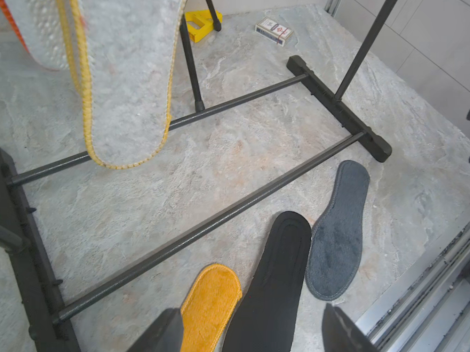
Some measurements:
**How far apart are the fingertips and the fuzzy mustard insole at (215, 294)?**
21.9 centimetres

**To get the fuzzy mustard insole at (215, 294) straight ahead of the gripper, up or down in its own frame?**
down

